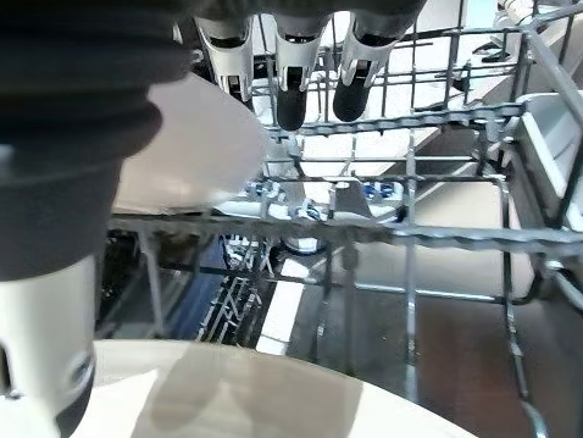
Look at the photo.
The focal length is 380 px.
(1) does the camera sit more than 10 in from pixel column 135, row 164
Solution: No.
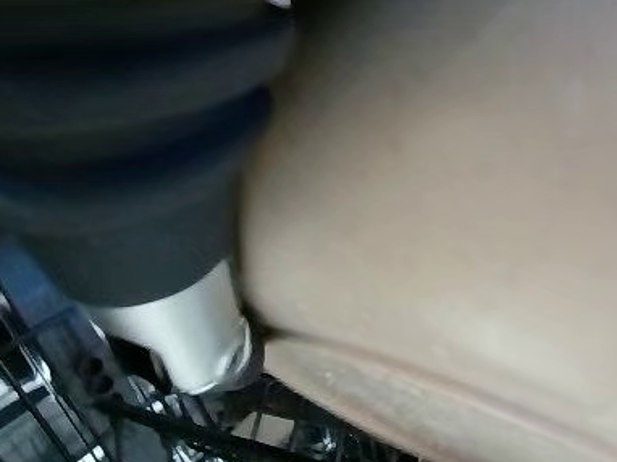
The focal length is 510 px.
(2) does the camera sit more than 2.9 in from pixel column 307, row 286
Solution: Yes.
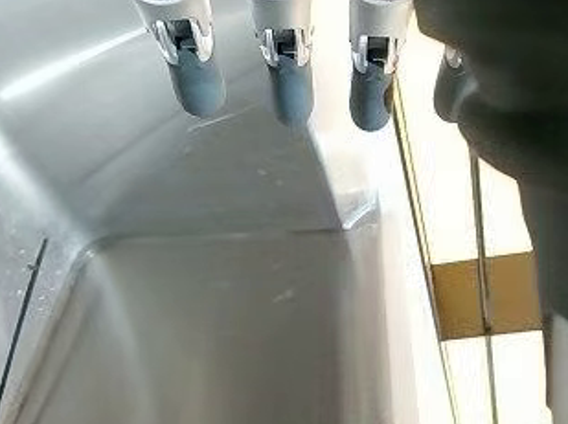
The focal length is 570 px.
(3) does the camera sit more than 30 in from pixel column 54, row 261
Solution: No.
